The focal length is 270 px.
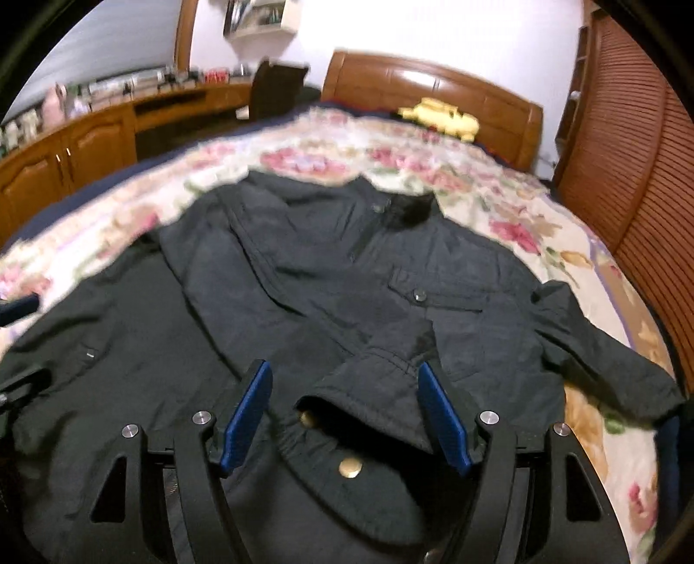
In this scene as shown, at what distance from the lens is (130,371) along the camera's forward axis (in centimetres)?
16.3

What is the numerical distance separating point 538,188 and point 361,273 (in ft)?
3.77

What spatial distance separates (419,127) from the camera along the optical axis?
3.878ft

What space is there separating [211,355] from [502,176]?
1.18m

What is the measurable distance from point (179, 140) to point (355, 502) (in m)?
1.53

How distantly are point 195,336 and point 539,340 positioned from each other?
0.34 metres

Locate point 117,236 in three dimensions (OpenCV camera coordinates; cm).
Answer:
(-35.4, -9.0, 30.4)

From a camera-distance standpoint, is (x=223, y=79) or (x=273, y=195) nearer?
(x=273, y=195)

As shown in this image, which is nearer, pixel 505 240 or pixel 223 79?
pixel 505 240

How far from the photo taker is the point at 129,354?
174 mm

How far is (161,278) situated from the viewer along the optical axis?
0.25 meters

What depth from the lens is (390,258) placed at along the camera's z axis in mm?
339

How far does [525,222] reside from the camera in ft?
1.81

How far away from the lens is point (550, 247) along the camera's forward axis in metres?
0.46

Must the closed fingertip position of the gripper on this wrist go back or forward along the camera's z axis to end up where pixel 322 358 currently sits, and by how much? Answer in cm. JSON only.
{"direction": "forward", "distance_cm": 8.4}

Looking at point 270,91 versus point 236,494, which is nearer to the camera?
point 236,494

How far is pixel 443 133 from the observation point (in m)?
1.17

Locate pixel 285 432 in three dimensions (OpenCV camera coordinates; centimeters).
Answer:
(-3.7, 8.6, 15.2)

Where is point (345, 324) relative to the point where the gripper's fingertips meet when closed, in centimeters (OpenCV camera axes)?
(-0.1, -0.9, 11.7)

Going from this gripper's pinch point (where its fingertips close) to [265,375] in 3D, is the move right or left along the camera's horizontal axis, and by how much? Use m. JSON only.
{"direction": "left", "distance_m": 0.032}

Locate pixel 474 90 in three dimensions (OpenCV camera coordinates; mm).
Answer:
(753, -1191, 1116)

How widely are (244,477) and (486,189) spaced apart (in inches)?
34.07

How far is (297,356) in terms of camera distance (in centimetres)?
21.0

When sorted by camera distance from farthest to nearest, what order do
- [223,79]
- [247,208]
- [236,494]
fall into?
1. [223,79]
2. [247,208]
3. [236,494]

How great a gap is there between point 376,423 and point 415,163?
83.4 centimetres

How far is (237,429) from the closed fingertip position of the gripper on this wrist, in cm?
7.0

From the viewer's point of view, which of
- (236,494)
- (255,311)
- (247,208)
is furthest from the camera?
(247,208)
